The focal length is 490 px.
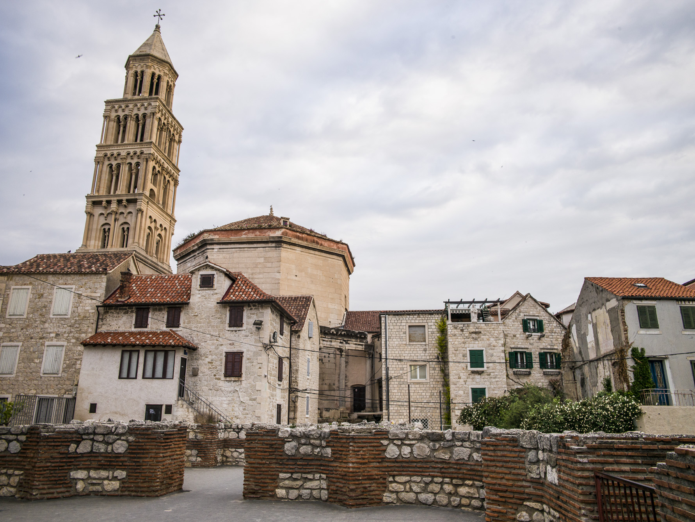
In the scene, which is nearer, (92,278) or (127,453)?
(127,453)

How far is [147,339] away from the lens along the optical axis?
82.4 ft

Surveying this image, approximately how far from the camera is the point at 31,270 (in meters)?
28.6

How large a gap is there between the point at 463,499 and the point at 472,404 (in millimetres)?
23035

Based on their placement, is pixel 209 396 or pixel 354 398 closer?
pixel 209 396

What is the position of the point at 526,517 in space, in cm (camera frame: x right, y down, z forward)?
(270, 388, 743)

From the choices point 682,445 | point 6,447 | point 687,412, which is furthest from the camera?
point 687,412

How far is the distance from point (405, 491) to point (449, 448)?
3.90 ft

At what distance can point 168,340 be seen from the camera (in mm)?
25311

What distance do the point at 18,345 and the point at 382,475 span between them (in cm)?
2649

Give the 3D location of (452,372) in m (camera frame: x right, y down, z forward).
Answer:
(6.86, 7.35, 32.21)

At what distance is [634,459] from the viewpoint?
19.9 ft

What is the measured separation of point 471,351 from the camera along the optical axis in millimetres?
32550

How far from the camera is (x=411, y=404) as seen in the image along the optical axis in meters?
32.5

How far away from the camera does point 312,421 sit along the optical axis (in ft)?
103

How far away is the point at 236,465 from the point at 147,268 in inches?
1558

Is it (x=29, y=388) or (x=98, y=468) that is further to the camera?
(x=29, y=388)

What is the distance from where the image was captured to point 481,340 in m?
32.7

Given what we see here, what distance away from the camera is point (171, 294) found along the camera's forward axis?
2848 cm

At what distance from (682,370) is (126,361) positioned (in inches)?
1138

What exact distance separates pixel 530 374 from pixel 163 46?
189 ft

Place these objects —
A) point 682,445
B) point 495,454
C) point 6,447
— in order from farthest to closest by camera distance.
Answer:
point 6,447
point 495,454
point 682,445

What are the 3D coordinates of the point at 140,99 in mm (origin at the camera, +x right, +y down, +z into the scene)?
(-24090, -18778, 56238)
